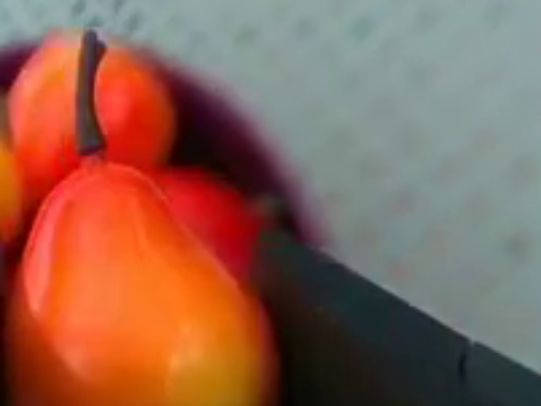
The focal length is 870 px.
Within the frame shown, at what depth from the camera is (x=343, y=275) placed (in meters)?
0.097

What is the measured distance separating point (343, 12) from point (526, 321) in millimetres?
88

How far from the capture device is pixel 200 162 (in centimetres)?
15.0

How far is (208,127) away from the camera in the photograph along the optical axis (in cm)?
14.8

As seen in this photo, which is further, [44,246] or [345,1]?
[345,1]

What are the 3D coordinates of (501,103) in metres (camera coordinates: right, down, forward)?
(0.048, -0.022, 0.203)

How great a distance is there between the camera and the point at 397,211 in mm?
202

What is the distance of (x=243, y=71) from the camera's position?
0.235 meters

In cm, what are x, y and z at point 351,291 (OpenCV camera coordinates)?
(0.7, 0.9, 9.2)

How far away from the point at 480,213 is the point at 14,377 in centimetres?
13.1

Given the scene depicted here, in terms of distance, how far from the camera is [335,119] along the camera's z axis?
8.54 inches

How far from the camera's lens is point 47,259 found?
8.6 centimetres

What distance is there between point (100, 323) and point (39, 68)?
0.079 m

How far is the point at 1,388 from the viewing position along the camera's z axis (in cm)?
8.6

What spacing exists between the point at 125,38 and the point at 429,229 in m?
0.109

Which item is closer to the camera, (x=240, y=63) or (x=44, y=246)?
(x=44, y=246)

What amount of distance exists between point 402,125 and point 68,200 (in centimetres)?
13.0

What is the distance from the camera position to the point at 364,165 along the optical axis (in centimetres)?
20.9

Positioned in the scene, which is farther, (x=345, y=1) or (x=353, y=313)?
(x=345, y=1)

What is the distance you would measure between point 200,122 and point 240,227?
0.024 meters

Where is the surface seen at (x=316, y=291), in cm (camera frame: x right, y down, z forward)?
(0.4, 0.9, 9.2)
